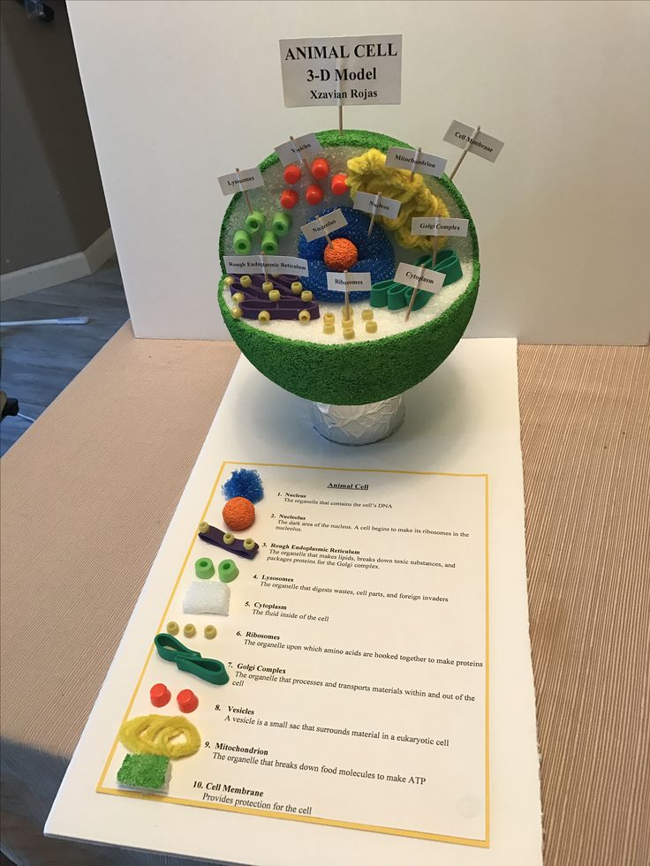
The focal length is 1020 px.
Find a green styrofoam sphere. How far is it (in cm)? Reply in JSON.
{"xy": [364, 357], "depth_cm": 75.2}
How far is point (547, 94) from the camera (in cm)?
86.3
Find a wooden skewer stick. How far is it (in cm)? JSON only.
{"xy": [414, 293], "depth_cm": 76.1}
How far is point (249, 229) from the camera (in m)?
0.800
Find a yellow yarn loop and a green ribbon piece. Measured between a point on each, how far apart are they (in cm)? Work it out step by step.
Yellow yarn loop: at (398, 190), depth ≈ 76.1 cm
Green ribbon piece: at (404, 292), depth ≈ 78.2 cm
Gap across the image ≈ 7.4 cm
Depth gap = 78.2 − 76.1 = 2.1 cm
Distance = √(gap across the image² + depth gap²) = √(7.4² + 2.1²) = 7.7 cm
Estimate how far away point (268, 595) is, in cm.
76.6
